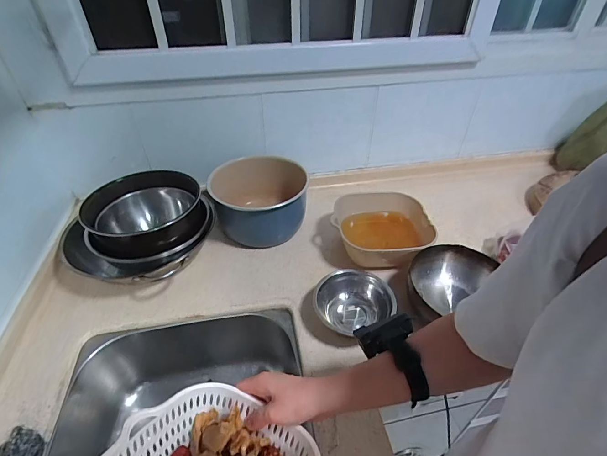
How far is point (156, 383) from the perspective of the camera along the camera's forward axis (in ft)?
2.277

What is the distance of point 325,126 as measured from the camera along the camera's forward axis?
96.4cm

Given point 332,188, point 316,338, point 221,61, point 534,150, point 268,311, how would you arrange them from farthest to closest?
point 534,150 > point 332,188 > point 221,61 > point 268,311 > point 316,338

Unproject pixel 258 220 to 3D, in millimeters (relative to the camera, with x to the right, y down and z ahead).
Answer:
(-103, -17, 761)

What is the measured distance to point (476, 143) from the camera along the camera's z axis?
1134 mm

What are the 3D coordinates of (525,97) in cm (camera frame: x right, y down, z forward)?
(73.6, -43.1, 110.4)

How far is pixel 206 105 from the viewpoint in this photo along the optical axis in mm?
837

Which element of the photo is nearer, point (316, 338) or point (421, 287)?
point (316, 338)

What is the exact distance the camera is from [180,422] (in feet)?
1.318

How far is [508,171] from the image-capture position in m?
1.157

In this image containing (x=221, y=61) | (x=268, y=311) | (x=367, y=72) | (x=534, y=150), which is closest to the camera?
(x=268, y=311)

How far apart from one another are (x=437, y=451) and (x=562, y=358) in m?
0.888

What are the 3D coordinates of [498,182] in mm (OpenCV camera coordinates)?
(662, -154, 1132)

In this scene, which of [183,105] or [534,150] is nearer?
[183,105]

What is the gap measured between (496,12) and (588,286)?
3.066 ft

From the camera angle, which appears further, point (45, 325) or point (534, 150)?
point (534, 150)

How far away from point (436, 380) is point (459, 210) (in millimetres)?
710

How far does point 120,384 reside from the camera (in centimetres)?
63.3

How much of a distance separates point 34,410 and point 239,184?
593 mm

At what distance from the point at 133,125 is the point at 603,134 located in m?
1.325

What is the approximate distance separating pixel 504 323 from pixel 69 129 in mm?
904

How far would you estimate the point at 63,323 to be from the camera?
62.8 centimetres

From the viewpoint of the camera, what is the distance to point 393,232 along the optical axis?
0.817 m
